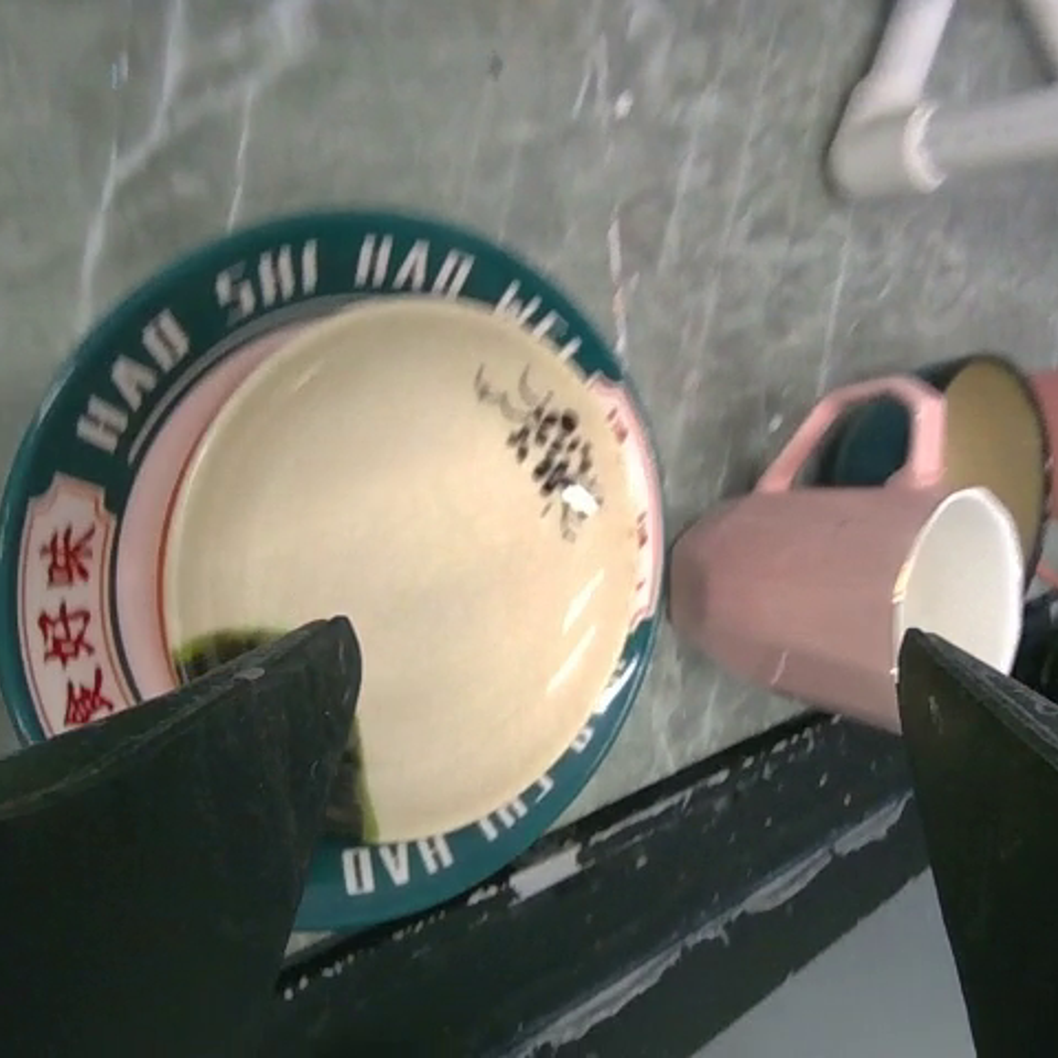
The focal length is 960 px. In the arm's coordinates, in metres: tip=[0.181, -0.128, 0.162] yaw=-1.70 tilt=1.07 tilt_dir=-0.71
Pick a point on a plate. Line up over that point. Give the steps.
Plate: pixel (285, 274)
Going straight down, the gripper lands at: (251, 573)
Gap right in the picture: about 0.005 m
Gap up in the picture: about 0.077 m
Picture right, in the arm's axes = (cos(yaw), sin(yaw)) = (cos(-1.70), sin(-1.70)) = (-0.129, -0.992)
Picture up, in the arm's axes = (-sin(yaw), cos(yaw)) = (0.992, -0.129)
Move = gap right * picture right + gap up * picture up = 0.005 * (-0.129, -0.992) + 0.077 * (0.992, -0.129) = (0.076, -0.015) m
Target = tip + move = (0.181, -0.128) + (0.076, -0.015) = (0.257, -0.143) m
Length of the move = sqrt(0.076^2 + (-0.015)^2) = 0.077 m
Lined up before moving (within 0.02 m)? 0.077 >= 0.02, so no
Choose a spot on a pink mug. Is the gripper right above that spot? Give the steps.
Pink mug: pixel (812, 571)
Going straight down, the gripper lands at: (251, 573)
Gap right in the picture: about 0.152 m
Gap up in the picture: about -0.003 m
Picture right, in the arm's axes = (cos(yaw), sin(yaw)) = (cos(-1.70), sin(-1.70)) = (-0.129, -0.992)
Picture up, in the arm's axes = (-sin(yaw), cos(yaw)) = (0.992, -0.129)
Move = gap right * picture right + gap up * picture up = 0.152 * (-0.129, -0.992) + (-0.003) * (0.992, -0.129) = (-0.023, -0.150) m
Target = tip + move = (0.181, -0.128) + (-0.023, -0.150) = (0.158, -0.278) m
Length of the move = sqrt((-0.023)^2 + (-0.150)^2) = 0.152 m
Lined up (within 0.02 m)? 0.152 >= 0.02, so no
